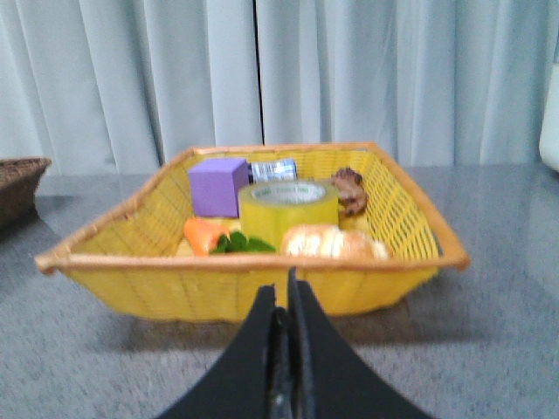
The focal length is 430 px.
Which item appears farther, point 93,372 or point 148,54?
point 148,54

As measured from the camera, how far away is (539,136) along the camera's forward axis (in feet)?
2.436

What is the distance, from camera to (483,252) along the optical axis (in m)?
0.443

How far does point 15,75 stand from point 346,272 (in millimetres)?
751

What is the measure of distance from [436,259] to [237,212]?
30.2 centimetres

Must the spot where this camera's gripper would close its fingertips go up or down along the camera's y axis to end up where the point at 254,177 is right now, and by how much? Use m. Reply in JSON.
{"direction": "up", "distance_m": 0.062}

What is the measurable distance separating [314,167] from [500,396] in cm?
42.1

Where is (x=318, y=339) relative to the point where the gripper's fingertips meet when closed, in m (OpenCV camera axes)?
(0.005, -0.005, -0.033)

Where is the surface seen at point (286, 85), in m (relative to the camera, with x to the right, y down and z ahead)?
(0.018, -0.198, 0.745)

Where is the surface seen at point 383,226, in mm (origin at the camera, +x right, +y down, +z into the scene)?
(111, 28, 448)

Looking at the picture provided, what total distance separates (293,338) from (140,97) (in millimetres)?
753

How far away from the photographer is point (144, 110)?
0.781 meters

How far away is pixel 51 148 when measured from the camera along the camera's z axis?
81.7 centimetres

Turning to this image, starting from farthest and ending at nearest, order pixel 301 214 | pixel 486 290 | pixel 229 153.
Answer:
1. pixel 229 153
2. pixel 301 214
3. pixel 486 290

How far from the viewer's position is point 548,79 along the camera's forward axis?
28.00 inches

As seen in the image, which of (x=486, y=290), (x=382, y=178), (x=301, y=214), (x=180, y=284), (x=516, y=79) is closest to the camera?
(x=180, y=284)

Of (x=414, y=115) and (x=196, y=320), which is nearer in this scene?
(x=196, y=320)

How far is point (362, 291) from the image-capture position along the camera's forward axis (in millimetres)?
306

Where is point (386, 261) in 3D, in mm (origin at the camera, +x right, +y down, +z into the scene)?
(71, 40, 280)

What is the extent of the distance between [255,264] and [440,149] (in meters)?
0.587

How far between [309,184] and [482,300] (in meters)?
0.220

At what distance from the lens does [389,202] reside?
46.1 cm

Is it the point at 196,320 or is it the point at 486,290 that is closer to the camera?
the point at 196,320

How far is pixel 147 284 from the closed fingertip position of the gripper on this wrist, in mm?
205

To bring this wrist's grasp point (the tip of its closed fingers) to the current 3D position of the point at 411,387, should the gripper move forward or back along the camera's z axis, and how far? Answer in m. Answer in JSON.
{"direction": "forward", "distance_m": 0.157}

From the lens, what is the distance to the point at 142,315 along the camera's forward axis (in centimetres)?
32.4

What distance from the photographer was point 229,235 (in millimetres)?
367
